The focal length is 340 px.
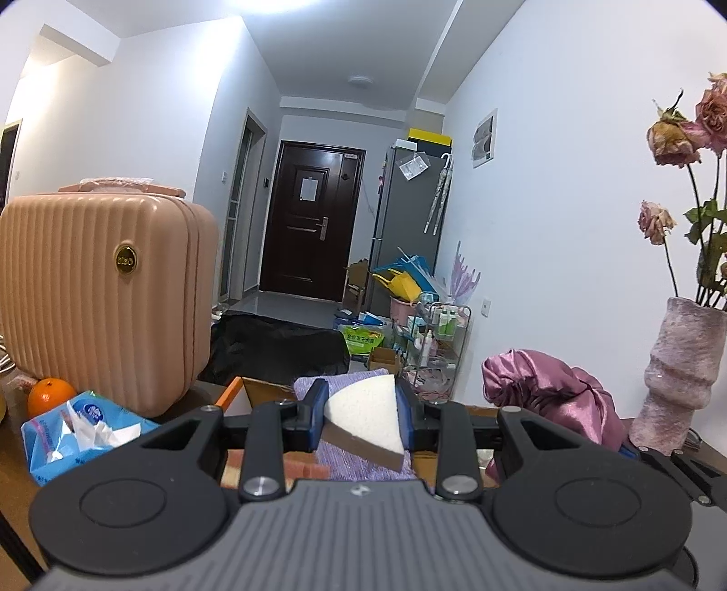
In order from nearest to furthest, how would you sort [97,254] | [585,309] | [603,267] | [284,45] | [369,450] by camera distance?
[369,450] < [97,254] < [603,267] < [585,309] < [284,45]

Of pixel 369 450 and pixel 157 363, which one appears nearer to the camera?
pixel 369 450

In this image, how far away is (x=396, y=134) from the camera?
412.7 centimetres

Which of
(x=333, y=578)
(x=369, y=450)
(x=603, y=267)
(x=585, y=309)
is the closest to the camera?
(x=333, y=578)

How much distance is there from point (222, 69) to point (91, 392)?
2749 millimetres

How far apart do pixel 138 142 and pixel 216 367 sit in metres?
2.252

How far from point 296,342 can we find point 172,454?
1.048 m

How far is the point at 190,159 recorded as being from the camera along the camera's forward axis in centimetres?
216.1

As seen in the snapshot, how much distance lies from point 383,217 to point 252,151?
1.901 meters

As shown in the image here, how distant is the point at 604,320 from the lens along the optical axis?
0.799 meters

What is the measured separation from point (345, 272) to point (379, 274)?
1.893m

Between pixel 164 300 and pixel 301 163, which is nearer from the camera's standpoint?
pixel 164 300

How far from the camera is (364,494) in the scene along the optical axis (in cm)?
5.7

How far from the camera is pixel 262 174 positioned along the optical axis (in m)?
3.801

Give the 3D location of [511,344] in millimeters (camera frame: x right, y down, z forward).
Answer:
(645, 177, 1368)

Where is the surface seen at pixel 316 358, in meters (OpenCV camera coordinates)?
(-0.146, 0.174, 1.071)

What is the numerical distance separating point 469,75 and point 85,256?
9.968 feet

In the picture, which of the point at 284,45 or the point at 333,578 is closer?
the point at 333,578

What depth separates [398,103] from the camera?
363.8 centimetres

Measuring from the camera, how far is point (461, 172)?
2.400m

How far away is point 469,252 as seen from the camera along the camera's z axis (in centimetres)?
205.9

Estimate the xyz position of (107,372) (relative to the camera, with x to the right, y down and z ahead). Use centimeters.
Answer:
(-26.1, 7.0, 27.2)

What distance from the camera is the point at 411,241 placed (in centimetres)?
282.5
